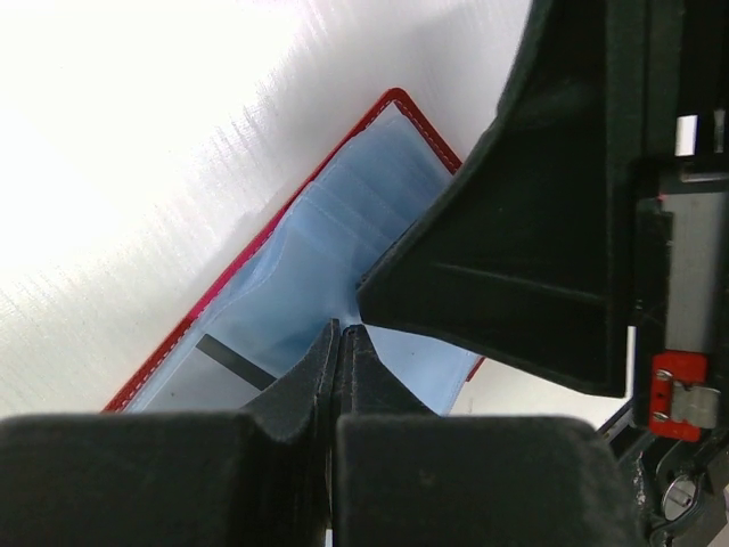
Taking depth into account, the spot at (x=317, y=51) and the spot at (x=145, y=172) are 6.4 cm apart.
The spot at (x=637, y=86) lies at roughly 6.7 cm from the camera.
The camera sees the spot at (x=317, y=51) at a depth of 13.8 cm.
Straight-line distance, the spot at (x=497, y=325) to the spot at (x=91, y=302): 11.3 cm.
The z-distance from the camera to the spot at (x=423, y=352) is 16.8 cm.
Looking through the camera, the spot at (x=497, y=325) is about 11.9 cm away.
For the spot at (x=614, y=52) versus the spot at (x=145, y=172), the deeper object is the spot at (x=145, y=172).
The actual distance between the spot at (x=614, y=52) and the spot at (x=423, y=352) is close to 11.9 cm.
